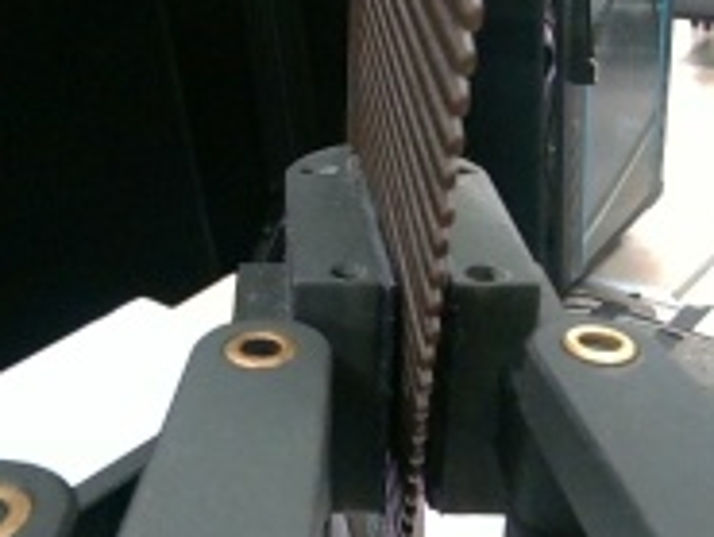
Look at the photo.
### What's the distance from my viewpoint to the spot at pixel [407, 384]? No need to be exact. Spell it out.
Nine centimetres.

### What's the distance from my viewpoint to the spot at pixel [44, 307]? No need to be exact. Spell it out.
One hundred thirty-two centimetres.

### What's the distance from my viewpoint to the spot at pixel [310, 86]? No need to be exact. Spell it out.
One hundred fifty centimetres.

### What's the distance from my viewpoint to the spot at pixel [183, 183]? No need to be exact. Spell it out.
One hundred forty-six centimetres.

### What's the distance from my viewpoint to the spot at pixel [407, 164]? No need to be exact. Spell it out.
Eight centimetres.

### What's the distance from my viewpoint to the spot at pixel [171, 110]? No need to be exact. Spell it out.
One hundred forty centimetres.

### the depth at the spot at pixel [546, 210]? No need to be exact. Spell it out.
One hundred sixty-two centimetres.

